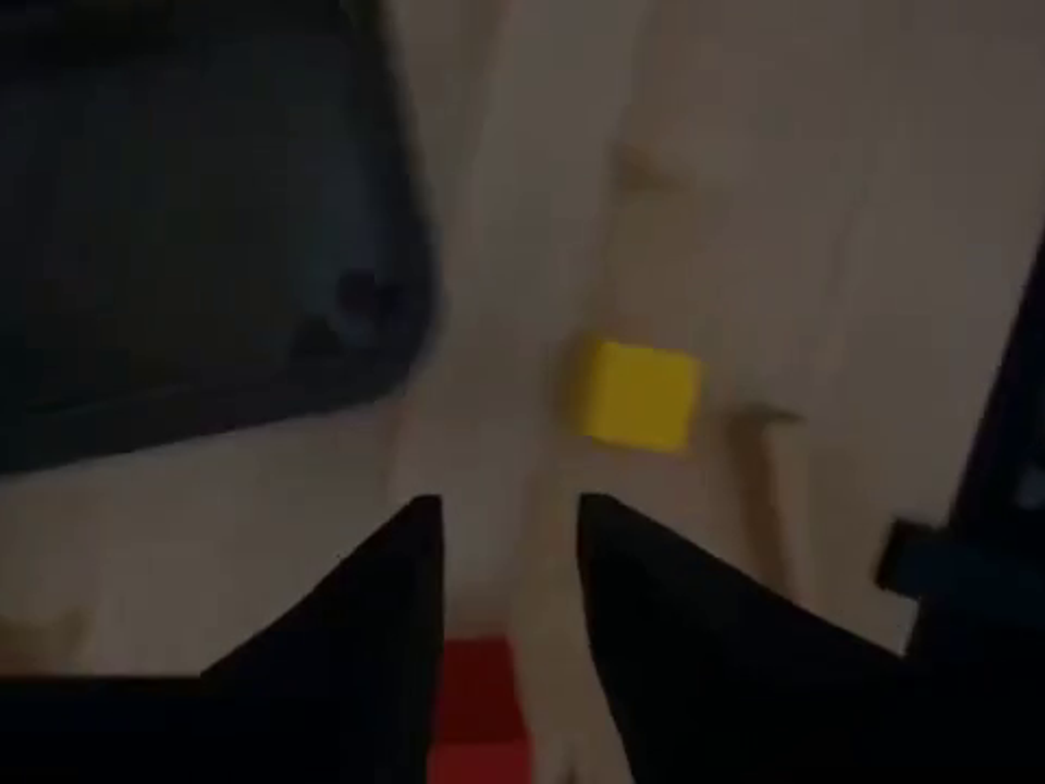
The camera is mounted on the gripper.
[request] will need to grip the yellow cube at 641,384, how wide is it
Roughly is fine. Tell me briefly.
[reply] A gripper closing on the yellow cube at 641,384 needs an opening of about 3 cm.
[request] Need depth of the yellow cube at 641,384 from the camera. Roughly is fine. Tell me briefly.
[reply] The camera is separated from the yellow cube at 641,384 by 22 cm.
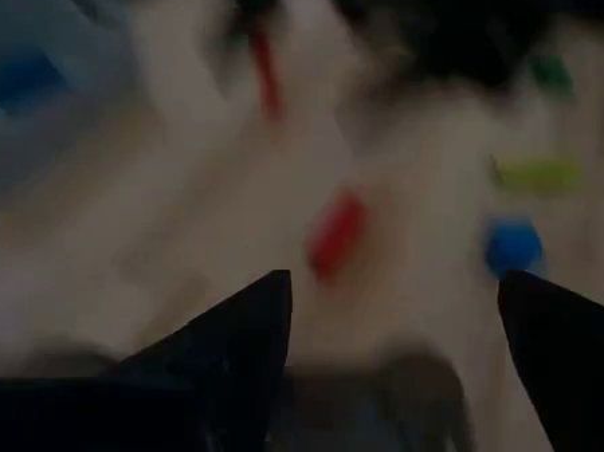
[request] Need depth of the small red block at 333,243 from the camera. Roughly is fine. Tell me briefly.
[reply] The camera is separated from the small red block at 333,243 by 31 cm.
